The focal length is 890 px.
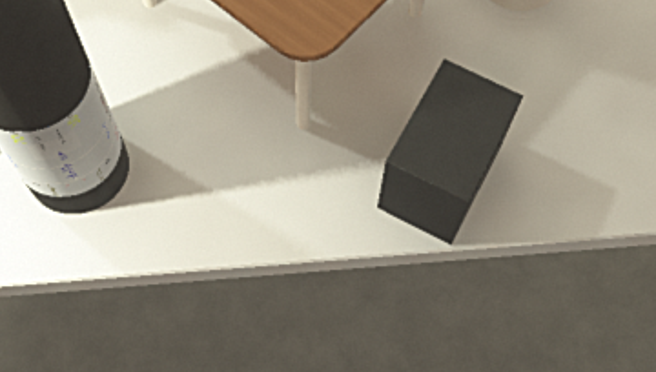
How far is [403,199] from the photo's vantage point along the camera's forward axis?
732 mm

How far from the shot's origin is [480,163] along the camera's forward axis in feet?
2.255

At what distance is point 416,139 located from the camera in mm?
694

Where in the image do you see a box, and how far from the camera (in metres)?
(447, 150), 0.691 metres

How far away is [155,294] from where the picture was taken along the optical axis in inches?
67.60

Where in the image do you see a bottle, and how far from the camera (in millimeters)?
(22, 70), 561 millimeters
